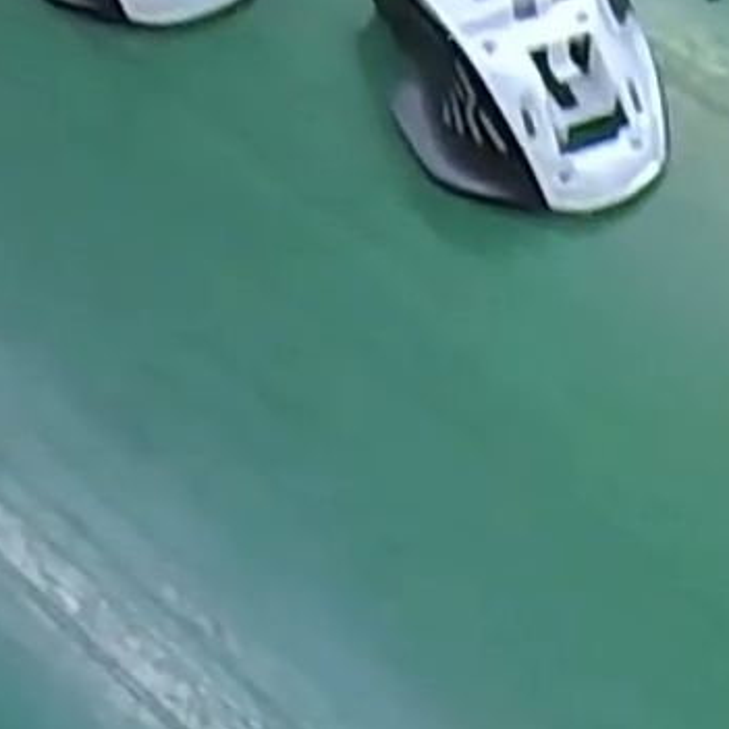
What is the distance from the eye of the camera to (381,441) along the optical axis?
0.379 meters

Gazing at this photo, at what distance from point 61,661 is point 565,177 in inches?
7.08

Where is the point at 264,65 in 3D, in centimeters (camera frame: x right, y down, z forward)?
(-3.0, -9.0, 45.7)

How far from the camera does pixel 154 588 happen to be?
0.354 metres

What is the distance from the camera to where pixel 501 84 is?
1.319 ft

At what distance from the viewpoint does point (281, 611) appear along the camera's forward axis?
35.3 centimetres

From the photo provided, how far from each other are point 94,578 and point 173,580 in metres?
0.018

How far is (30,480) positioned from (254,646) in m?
0.071

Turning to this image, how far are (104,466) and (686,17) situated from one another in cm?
22.0

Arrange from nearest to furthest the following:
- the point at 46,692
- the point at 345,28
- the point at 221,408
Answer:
the point at 46,692
the point at 221,408
the point at 345,28

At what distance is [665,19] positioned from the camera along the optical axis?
0.449m

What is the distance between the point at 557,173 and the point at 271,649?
150 mm

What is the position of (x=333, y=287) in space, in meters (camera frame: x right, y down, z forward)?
(-0.008, -0.021, 0.410)

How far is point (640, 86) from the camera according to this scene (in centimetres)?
41.3

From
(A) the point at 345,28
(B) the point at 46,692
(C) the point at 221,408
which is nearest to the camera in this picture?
(B) the point at 46,692

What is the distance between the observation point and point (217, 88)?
45.8cm

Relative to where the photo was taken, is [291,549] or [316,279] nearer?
[291,549]

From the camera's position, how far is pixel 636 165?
411 mm

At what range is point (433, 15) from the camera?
408 millimetres

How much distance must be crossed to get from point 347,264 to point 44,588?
120 mm

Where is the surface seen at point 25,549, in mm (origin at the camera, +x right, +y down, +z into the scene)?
(-77, 42, 357)
